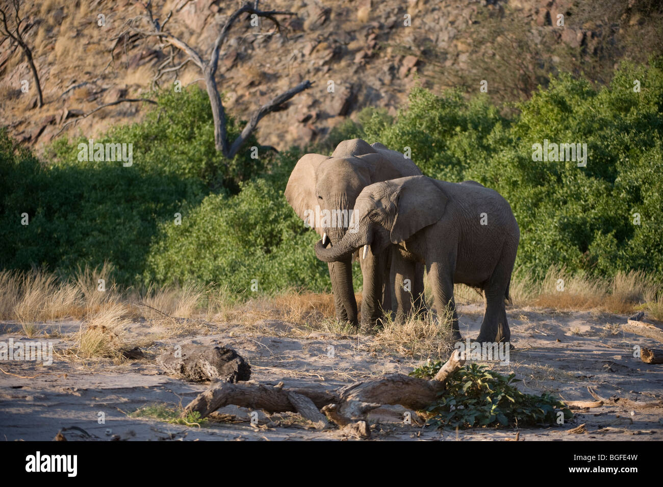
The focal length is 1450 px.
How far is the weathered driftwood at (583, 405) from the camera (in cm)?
1339.8
